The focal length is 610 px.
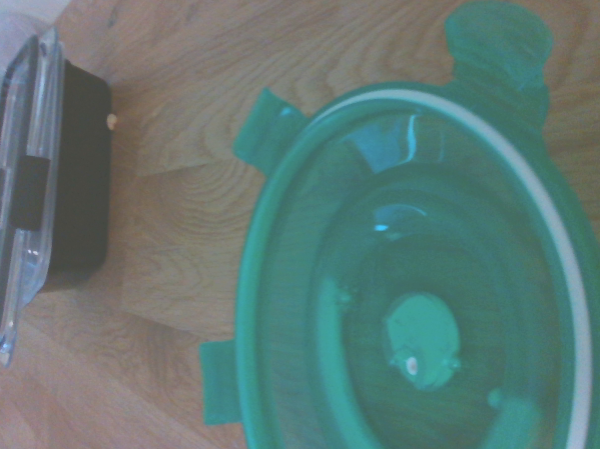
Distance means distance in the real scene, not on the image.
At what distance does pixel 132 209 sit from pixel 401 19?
11.30 inches

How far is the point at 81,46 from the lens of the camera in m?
0.639

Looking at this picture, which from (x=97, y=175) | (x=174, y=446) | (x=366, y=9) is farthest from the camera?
(x=97, y=175)

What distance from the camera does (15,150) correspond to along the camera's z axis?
0.466 meters

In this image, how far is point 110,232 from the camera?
496 millimetres

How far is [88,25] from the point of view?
626 millimetres

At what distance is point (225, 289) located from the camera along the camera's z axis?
12.86 inches

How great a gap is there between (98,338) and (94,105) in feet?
0.629

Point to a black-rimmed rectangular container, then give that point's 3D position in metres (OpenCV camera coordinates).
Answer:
(43, 170), at (-0.191, -0.040, 0.457)

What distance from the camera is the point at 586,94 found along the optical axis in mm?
168

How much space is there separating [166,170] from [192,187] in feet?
0.152

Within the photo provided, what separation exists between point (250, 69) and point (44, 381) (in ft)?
1.436

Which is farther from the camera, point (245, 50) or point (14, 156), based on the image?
point (14, 156)

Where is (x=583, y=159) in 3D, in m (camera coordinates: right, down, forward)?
(0.078, -0.018, 0.167)

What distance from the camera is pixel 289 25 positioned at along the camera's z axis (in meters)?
0.301

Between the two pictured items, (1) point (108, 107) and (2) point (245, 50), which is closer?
(2) point (245, 50)

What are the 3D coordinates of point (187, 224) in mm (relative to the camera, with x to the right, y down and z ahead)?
(-69, 0, 376)

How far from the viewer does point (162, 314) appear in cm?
39.3
